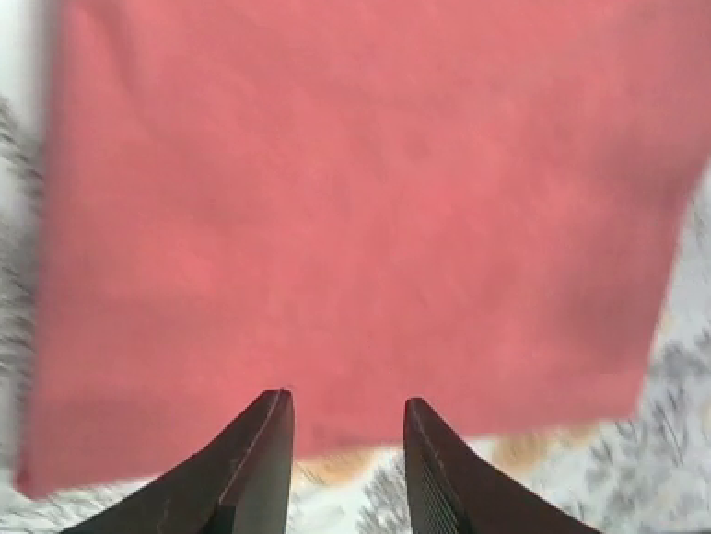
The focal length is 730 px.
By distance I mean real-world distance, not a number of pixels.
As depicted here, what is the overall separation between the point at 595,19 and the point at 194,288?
14.7 centimetres

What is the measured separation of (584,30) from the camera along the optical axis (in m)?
0.229

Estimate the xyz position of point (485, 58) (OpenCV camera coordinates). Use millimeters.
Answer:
(38, -61, 218)

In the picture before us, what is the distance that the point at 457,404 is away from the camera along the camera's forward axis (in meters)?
0.267

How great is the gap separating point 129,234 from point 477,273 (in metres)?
0.124

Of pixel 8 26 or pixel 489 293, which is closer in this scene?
pixel 8 26

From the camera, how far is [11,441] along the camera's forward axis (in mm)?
191

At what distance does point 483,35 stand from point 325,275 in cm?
8.3

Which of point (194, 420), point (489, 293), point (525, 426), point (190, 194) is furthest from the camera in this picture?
point (525, 426)

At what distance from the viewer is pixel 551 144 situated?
24.8 centimetres

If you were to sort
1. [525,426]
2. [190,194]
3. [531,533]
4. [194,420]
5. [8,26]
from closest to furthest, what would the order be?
[531,533] < [8,26] < [190,194] < [194,420] < [525,426]

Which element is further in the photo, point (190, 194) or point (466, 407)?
point (466, 407)

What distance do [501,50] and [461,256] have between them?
6.7 cm

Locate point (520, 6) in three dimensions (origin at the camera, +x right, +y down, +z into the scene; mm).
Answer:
(47, -74, 212)

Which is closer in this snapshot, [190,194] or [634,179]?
[190,194]

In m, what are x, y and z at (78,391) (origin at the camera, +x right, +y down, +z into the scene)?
(-0.071, 0.032, 0.181)

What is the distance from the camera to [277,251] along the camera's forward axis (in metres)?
0.204

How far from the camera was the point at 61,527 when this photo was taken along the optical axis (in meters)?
0.209

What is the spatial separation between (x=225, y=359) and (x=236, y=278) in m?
0.026

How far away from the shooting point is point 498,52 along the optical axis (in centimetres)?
21.9

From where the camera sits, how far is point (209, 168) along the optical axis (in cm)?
18.2

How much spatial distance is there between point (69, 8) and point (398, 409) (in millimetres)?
164

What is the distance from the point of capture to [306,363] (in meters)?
0.230
